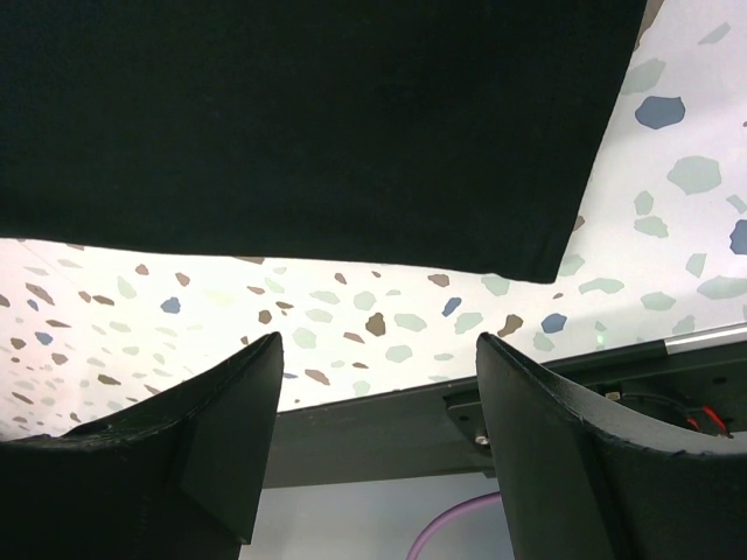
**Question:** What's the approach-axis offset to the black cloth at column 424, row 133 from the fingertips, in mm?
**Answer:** 75 mm

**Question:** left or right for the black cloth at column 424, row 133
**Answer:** right

